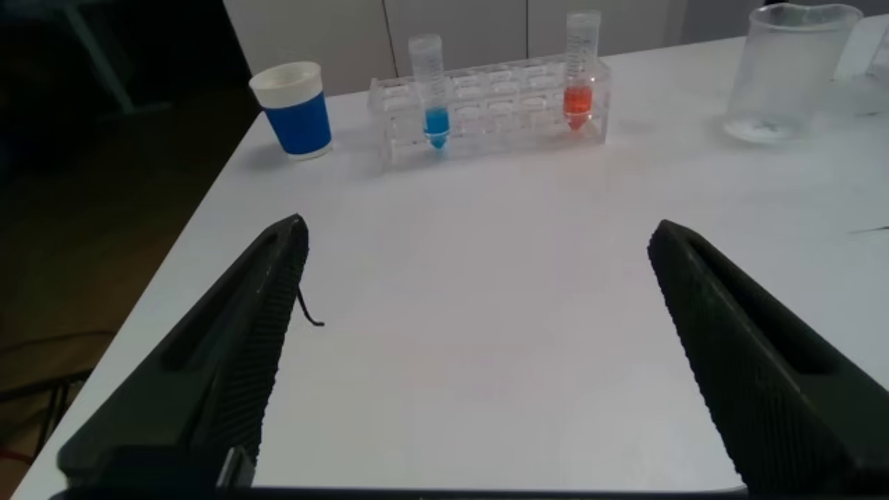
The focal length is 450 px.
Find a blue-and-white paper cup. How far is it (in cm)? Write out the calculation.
Position in the image: (288, 89)
Opposite edges: (283, 65), (298, 159)
Span in the image = sqrt((298 - 283)^2 + (159 - 65)^2) = 95 px
Real span ≈ 10.6 cm
Depth = focal length * real span / span in the image = 450 * 10.6 / 95 = 50.2 cm
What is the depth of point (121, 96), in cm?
294.3
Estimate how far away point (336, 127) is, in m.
0.583
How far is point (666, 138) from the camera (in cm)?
45.6
